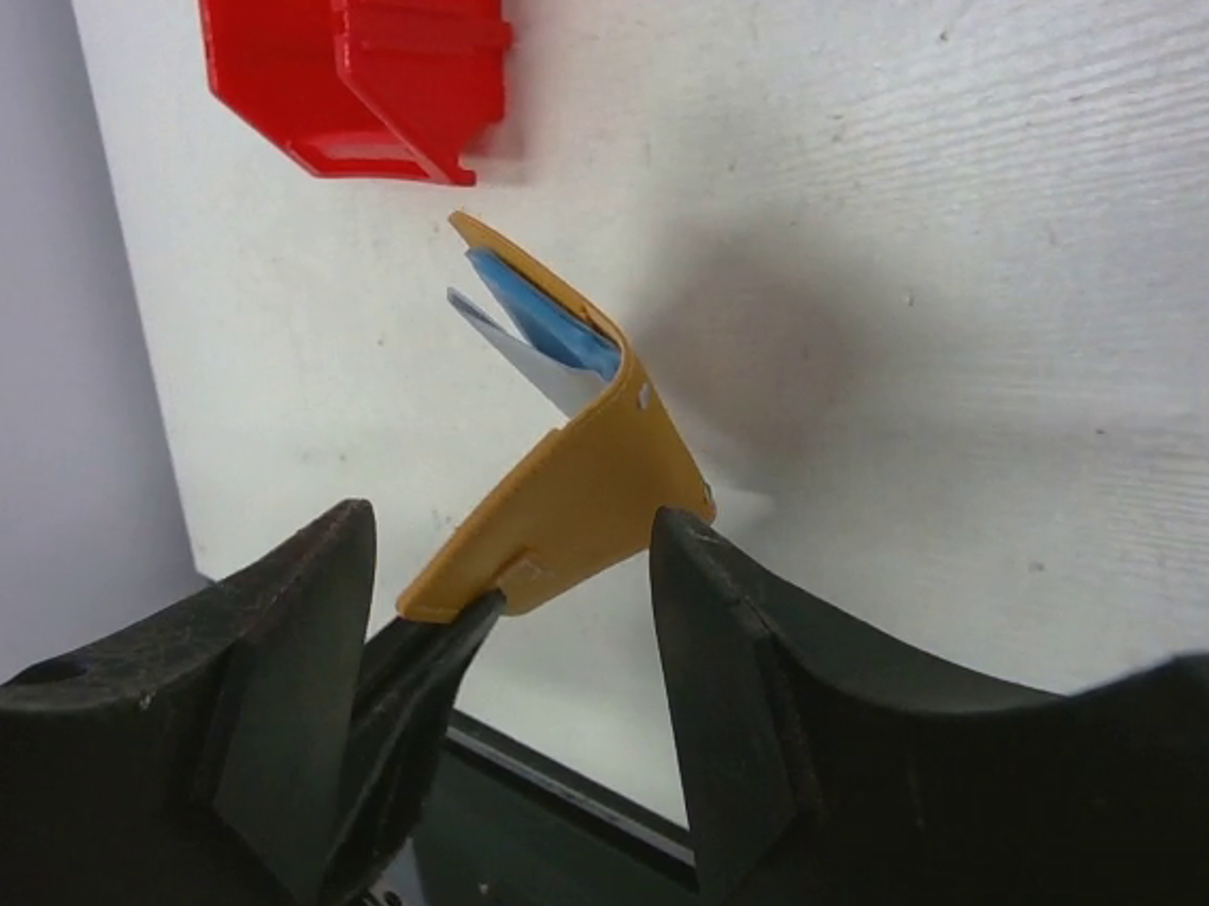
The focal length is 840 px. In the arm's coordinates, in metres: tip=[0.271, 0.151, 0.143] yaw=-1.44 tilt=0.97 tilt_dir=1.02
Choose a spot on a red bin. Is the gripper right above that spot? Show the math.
Red bin: pixel (354, 32)
Going straight down, the gripper lands at: (896, 372)
Gap right in the image ≈ -0.163 m
Gap up in the image ≈ 0.098 m
Image right, in the arm's axes = (cos(yaw), sin(yaw)) = (cos(-1.44), sin(-1.44)) = (0.130, -0.991)
Image up, in the arm's axes = (-sin(yaw), cos(yaw)) = (0.991, 0.130)
Move = gap right · image right + gap up · image up = -0.163 · (0.130, -0.991) + 0.098 · (0.991, 0.130) = (0.076, 0.174) m
Target = tip + move = (0.271, 0.151) + (0.076, 0.174) = (0.347, 0.325) m
Distance to move = √(0.076² + 0.174²) = 0.190 m
Lined up (within 0.02 m)? 0.190 ≥ 0.02, so no
